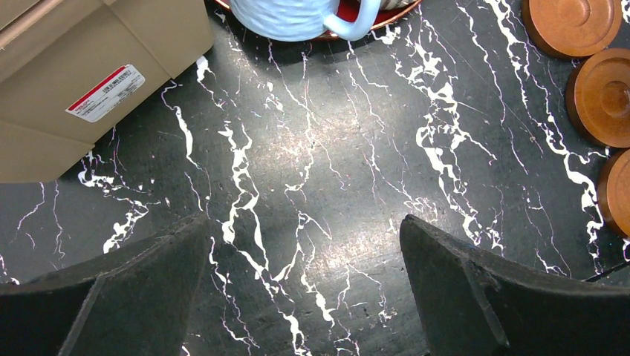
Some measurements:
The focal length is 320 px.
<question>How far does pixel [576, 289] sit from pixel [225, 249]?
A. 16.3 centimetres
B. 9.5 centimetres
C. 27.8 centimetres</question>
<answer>C</answer>
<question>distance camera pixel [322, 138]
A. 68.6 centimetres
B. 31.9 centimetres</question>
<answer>B</answer>
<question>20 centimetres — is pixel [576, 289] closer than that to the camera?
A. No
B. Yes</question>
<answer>B</answer>
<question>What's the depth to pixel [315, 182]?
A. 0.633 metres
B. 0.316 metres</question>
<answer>B</answer>
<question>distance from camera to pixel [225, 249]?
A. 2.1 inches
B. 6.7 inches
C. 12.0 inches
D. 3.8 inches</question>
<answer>C</answer>
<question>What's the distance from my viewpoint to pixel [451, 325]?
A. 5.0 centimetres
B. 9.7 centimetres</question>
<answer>B</answer>
